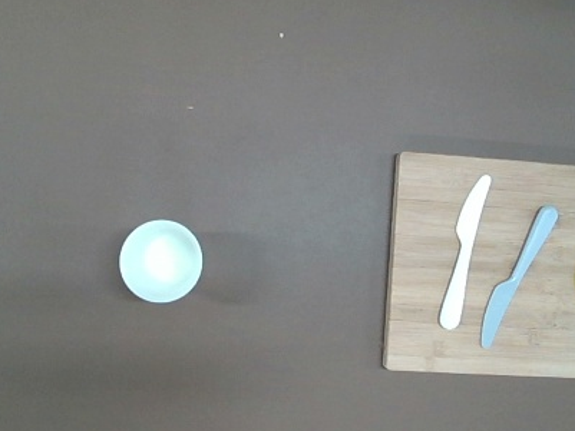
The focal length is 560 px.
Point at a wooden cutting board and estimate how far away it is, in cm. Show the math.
Pixel: (554, 334)
Edges: (523, 376), (538, 163)
Apparent size = √((538 - 523)² + (376 - 163)²) = 214 px
True size ≈ 24.0 cm
Distance from the camera = focal length · true size / apparent size = 560 · 24.0 / 214 = 62.8 cm
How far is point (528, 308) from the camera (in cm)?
61.8
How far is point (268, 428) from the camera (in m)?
0.602
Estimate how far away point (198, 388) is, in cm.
59.6
